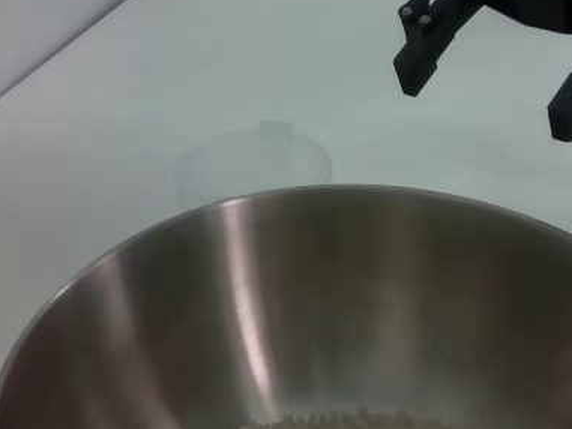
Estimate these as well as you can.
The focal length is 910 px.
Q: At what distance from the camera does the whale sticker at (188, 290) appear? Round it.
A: Whale sticker not visible
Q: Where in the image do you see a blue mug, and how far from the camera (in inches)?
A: Blue mug not visible
